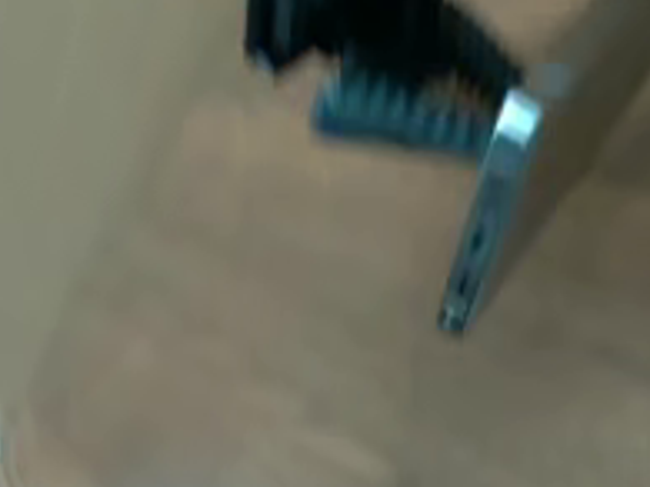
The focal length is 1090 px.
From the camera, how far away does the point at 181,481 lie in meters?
0.657

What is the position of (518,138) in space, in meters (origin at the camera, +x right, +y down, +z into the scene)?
(0.039, -0.021, 0.216)

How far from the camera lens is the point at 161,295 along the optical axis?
79.3 centimetres

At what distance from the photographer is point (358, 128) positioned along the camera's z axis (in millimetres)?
315

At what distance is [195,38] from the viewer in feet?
3.032

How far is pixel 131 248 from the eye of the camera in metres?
0.868

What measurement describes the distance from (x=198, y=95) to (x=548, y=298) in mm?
492

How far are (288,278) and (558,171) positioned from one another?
417 millimetres

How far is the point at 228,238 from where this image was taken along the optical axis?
753 mm

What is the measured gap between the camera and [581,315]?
47.1cm

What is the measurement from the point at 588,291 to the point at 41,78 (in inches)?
21.20

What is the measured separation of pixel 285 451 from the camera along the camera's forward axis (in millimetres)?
594

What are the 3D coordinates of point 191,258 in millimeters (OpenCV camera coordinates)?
(-94, 10, 784)

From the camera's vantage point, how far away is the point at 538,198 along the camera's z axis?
0.850 feet

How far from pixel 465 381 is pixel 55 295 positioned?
1.608ft

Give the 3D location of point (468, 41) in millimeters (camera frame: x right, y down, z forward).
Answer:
(45, -63, 332)
